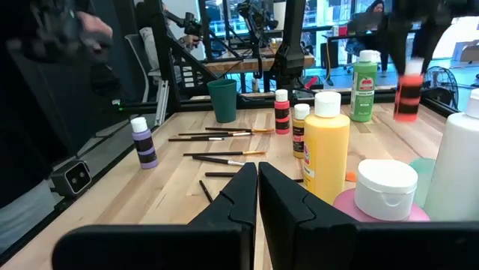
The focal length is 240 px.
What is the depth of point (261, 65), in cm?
166.2
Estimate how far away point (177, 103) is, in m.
0.80
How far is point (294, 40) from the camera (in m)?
0.66
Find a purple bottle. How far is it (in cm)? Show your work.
Pixel: (142, 133)
Opposite edges: (137, 118), (150, 168)
Size in the image = sqrt((150 - 137)^2 + (168 - 118)^2) = 52 px
Actual size ≈ 10.2 cm
Depth = focal length * actual size / size in the image = 240 * 10.2 / 52 = 47.1 cm
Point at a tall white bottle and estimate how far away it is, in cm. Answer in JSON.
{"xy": [451, 205], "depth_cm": 25.0}
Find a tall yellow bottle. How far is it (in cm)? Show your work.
Pixel: (326, 124)
Opposite edges: (303, 147), (347, 149)
Size in the image = sqrt((347 - 303)^2 + (149 - 147)^2) = 44 px
Actual size ≈ 4.7 cm
Depth = focal length * actual size / size in the image = 240 * 4.7 / 44 = 25.6 cm
